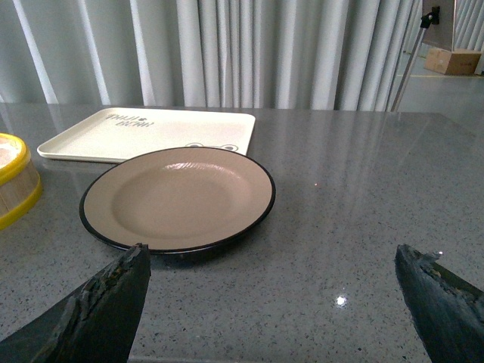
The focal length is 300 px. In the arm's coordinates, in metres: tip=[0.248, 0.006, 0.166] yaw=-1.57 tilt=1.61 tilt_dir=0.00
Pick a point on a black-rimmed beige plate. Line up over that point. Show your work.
Black-rimmed beige plate: pixel (182, 200)
Spot straight below the gripper: below the image
Error right in the image ≈ -0.090 m
Error up in the image ≈ 0.259 m
Image right, in the arm's axes = (cos(yaw), sin(yaw)) = (cos(-1.57), sin(-1.57)) = (0.001, -1.000)
Image up, in the arm's axes = (-sin(yaw), cos(yaw)) = (1.000, 0.001)
Move = error right × image right + error up × image up = -0.090 × (0.001, -1.000) + 0.259 × (1.000, 0.001) = (0.259, 0.090) m
Target = tip + move = (0.248, 0.006) + (0.259, 0.090) = (0.507, 0.096) m
Length of the move = √(0.259² + 0.090²) = 0.274 m
Lined up already (within 0.02 m)? 0.274 ≥ 0.02, so no
